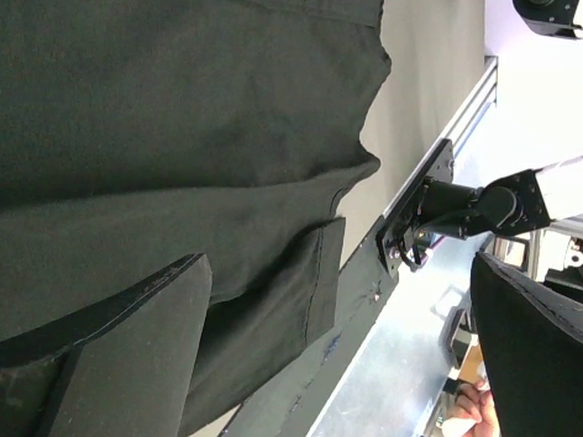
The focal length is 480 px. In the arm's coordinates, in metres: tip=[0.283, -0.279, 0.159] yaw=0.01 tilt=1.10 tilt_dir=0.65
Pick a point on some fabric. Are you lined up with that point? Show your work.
Fabric: pixel (142, 110)
Where the gripper would land, going straight down: (108, 203)
Error right in the picture ≈ 0.036 m
Error up in the picture ≈ 0.037 m
Picture right, in the arm's axes = (cos(yaw), sin(yaw)) = (cos(0.01), sin(0.01)) = (1.000, 0.010)
Picture up, in the arm's axes = (-sin(yaw), cos(yaw)) = (-0.010, 1.000)
Move = error right × picture right + error up × picture up = 0.036 × (1.000, 0.010) + 0.037 × (-0.010, 1.000) = (0.036, 0.037) m
Goal = tip + move = (0.283, -0.279) + (0.036, 0.037) = (0.319, -0.242) m
Length of the move = √(0.036² + 0.037²) = 0.052 m
Lined up (within 0.02 m)? 0.052 ≥ 0.02, so no
